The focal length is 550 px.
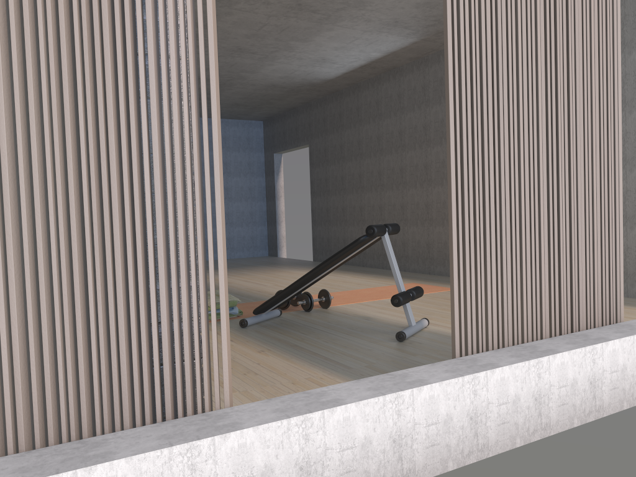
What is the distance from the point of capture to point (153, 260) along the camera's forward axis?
156 cm

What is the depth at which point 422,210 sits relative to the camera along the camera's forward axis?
7.14 metres

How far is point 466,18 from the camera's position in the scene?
214 centimetres

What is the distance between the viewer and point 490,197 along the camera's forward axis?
2.23 metres

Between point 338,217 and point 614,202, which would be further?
point 338,217

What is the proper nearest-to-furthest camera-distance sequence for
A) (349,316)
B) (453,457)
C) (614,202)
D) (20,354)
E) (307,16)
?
(20,354) < (453,457) < (614,202) < (349,316) < (307,16)

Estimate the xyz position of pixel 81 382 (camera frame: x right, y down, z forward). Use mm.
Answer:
(-633, 385, 1474)

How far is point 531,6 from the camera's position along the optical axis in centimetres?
232

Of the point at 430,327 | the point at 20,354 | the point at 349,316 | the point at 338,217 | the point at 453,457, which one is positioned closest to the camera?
the point at 20,354

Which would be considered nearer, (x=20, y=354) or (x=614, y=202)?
(x=20, y=354)

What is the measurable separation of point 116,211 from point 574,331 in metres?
2.05

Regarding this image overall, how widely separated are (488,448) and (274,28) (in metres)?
4.88

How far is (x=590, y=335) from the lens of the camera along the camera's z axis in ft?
7.87

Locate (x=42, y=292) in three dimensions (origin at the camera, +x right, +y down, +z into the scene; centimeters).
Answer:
(-71, 14, 142)

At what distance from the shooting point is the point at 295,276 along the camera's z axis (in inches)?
292

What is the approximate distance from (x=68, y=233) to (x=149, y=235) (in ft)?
0.69

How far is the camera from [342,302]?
5.11 metres

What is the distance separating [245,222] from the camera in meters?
11.1

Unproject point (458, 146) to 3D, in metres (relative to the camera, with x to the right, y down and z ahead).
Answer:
(0.54, -0.35, 2.13)

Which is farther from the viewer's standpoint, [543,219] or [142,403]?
[543,219]

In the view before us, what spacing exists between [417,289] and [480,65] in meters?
1.90

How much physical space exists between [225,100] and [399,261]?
13.3 ft

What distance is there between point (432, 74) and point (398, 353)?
4611 mm
